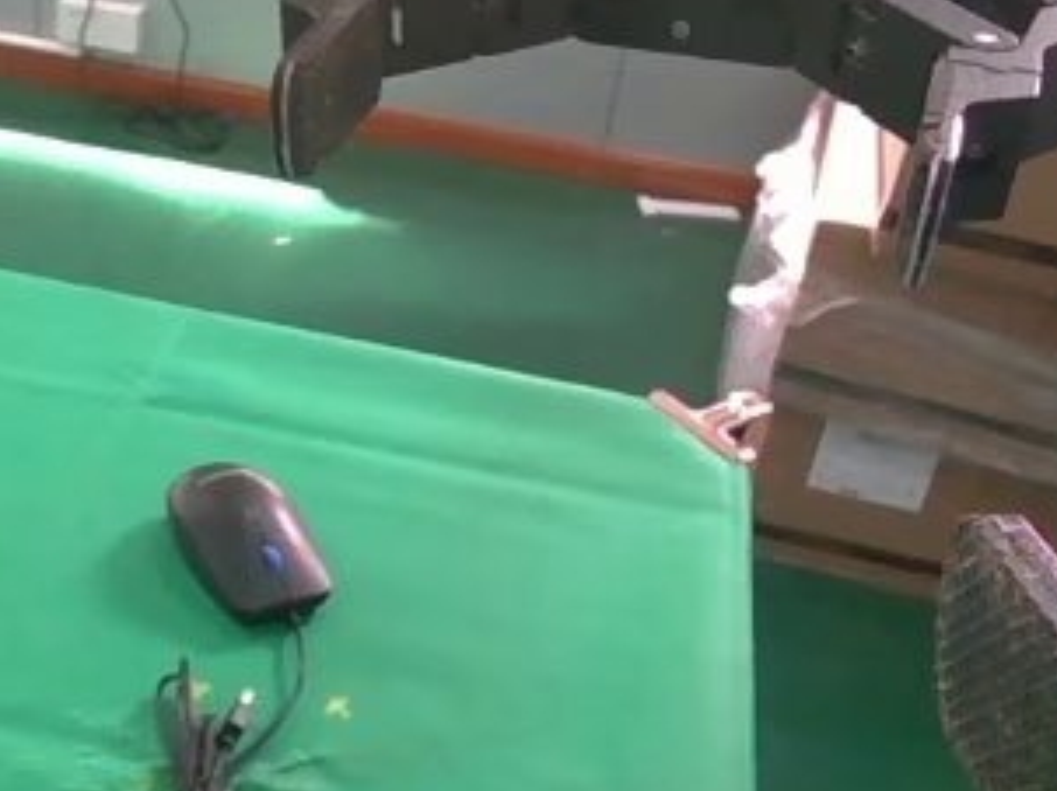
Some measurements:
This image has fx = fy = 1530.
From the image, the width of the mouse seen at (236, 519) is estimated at 5.7 cm.
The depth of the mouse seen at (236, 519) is 73.4 cm.
